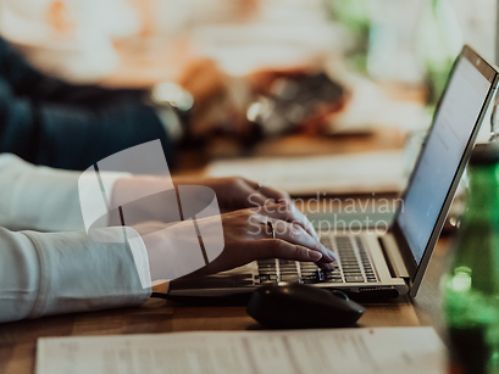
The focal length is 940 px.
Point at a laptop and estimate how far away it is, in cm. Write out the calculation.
Location: (410, 219)
Endpoints: (173, 295), (498, 81)
Size in pixels = sqrt((498 - 173)^2 + (295 - 81)^2) = 389 px
Actual size ≈ 35.3 cm
Distance = focal length * actual size / size in pixels = 940 * 35.3 / 389 = 85.3 cm
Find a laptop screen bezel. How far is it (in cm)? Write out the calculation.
Location: (458, 174)
Endpoints: (411, 294), (482, 57)
Size in pixels = sqrt((482 - 411)^2 + (294 - 57)^2) = 247 px
Actual size ≈ 21.8 cm
Distance = focal length * actual size / size in pixels = 940 * 21.8 / 247 = 83.0 cm
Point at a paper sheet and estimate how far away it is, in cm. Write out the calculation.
Location: (239, 361)
Endpoints: (38, 368), (444, 353)
Size in pixels = sqrt((444 - 38)^2 + (368 - 353)^2) = 406 px
Actual size ≈ 30.3 cm
Distance = focal length * actual size / size in pixels = 940 * 30.3 / 406 = 70.2 cm
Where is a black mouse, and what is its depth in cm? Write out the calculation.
Location: (303, 307)
Endpoints: (249, 303), (364, 311)
Size in pixels = sqrt((364 - 249)^2 + (311 - 303)^2) = 115 px
Actual size ≈ 9.1 cm
Distance = focal length * actual size / size in pixels = 940 * 9.1 / 115 = 74.4 cm
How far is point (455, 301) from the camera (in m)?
0.809
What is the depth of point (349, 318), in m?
0.746
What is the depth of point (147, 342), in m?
0.734
